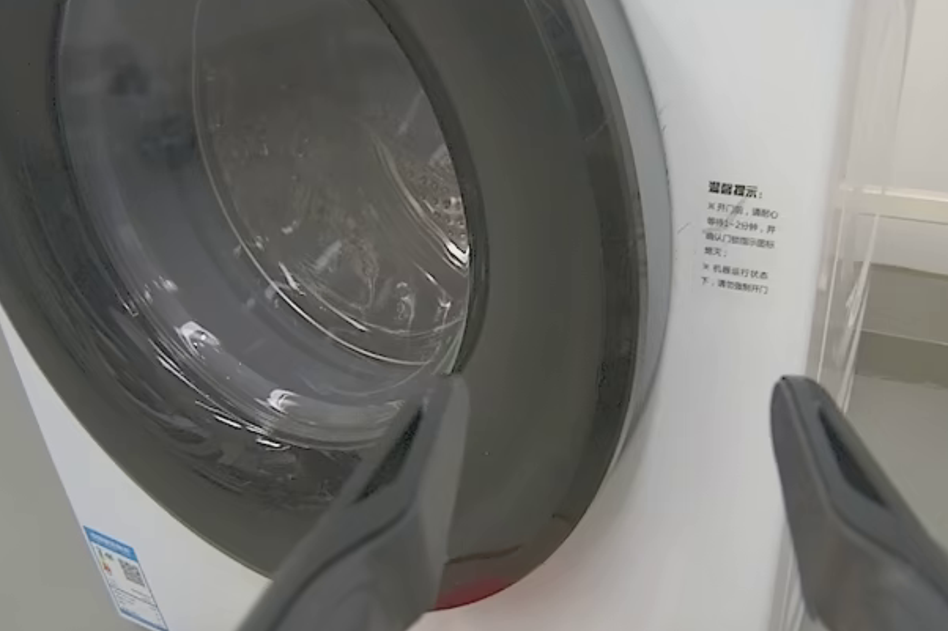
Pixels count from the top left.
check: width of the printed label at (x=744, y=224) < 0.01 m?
No
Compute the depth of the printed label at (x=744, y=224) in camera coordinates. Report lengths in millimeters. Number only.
314
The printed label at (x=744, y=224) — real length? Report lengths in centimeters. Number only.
4.7
